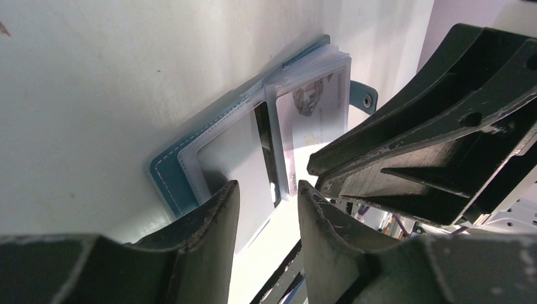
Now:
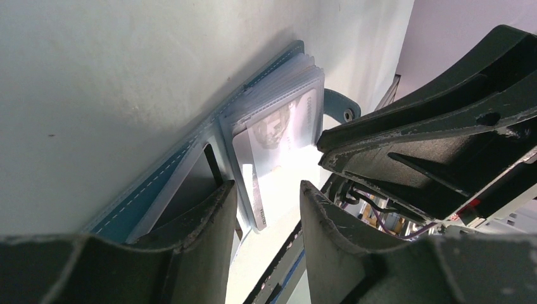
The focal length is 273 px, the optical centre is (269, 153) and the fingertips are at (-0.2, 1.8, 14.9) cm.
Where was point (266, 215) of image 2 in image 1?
[296, 178]
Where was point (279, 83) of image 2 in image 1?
[311, 63]
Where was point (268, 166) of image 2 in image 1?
[303, 132]
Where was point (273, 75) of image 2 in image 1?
[306, 57]
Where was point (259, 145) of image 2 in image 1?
[296, 110]
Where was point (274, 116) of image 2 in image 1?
[310, 85]
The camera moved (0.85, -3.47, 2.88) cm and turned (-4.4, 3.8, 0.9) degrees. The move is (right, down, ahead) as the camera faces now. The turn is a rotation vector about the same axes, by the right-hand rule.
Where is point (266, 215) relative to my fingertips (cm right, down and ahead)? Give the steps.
Match in image 1: (296, 178)
Lens distortion: small
With the camera's turn undone = (296, 178) rotated by (4.4, -3.8, -0.9) degrees = (278, 157)
Shift in y = 157 - 215 = -58 px
Pixels from centre = 157 - 153 = 4 px
Depth = (focal length * move down - pixels from centre * move ahead) / shift = (273 * (-3.47) - 4 * 2.88) / (-58) = (-947.31 - 11.52) / (-58) = -958.83 / (-58) = 16.5 cm
Right of the camera = (x - centre x) * depth / focal length = (266 - 269) * 16.5 / 273 = -0.2 cm
Down from the camera = (y - centre y) * depth / focal length = (215 - 153) * 16.5 / 273 = 3.7 cm
Offset = (right, down, depth) - fingertips = (-0.2, 3.7, 16.5) - (-0.2, 1.8, 14.9) = (0.0, 1.9, 1.6) cm
Between the fingers? no
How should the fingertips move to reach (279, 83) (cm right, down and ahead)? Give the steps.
Match in image 1: (311, 63)
Lens distortion: small
With the camera's turn undone = (311, 63) rotated by (4.4, -3.8, -0.9) degrees = (292, 39)
Shift in y = 39 - 83 = -44 px
Pixels from centre = 39 - 153 = -114 px
Depth = (focal length * move down - pixels from centre * move ahead) / shift = (273 * (-3.47) - (-114) * 2.88) / (-44) = (-947.31 - (-328.32)) / (-44) = -618.99 / (-44) = 14.1 cm
Right of the camera = (x - centre x) * depth / focal length = (279 - 269) * 14.1 / 273 = 0.5 cm
Down from the camera = (y - centre y) * depth / focal length = (83 - 153) * 14.1 / 273 = -3.6 cm
Offset = (right, down, depth) - fingertips = (0.5, -3.6, 14.1) - (-0.2, 1.8, 14.9) = (0.7, -5.4, -0.8) cm
Between the fingers? no
